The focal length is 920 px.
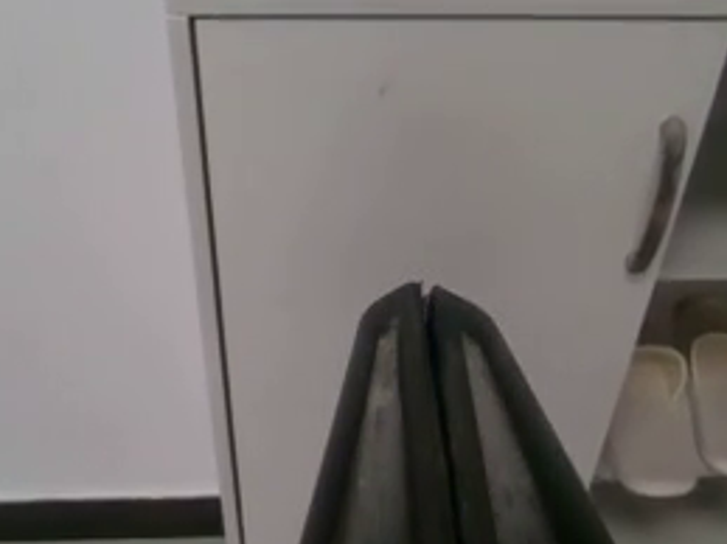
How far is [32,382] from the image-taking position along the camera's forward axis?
0.87m

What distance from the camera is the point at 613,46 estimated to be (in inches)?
16.17

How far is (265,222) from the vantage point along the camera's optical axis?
0.44 meters

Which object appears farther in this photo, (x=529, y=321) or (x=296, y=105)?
(x=529, y=321)

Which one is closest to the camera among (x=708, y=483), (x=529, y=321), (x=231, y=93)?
(x=231, y=93)

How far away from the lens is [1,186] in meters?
0.74

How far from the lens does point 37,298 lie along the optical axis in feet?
2.65

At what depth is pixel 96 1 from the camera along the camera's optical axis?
2.147ft

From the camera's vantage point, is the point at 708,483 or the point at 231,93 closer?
the point at 231,93

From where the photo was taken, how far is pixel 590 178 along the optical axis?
452mm

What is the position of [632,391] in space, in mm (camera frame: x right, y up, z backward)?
(221, -99, -758)

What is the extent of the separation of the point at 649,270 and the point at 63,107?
17.61 inches

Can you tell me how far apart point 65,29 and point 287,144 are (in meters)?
0.33

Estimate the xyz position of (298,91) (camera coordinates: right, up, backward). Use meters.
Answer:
(-0.028, 0.077, -0.404)

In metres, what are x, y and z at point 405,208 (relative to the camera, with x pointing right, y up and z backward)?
(0.019, 0.030, -0.449)

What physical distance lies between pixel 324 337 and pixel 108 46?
312 millimetres

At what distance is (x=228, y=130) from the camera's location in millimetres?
411

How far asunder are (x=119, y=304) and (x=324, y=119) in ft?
1.50

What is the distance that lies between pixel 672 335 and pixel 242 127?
0.55 meters

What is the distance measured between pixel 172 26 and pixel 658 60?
0.21 metres

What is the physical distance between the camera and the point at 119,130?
2.343 ft

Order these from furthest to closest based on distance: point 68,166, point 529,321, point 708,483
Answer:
point 708,483 → point 68,166 → point 529,321
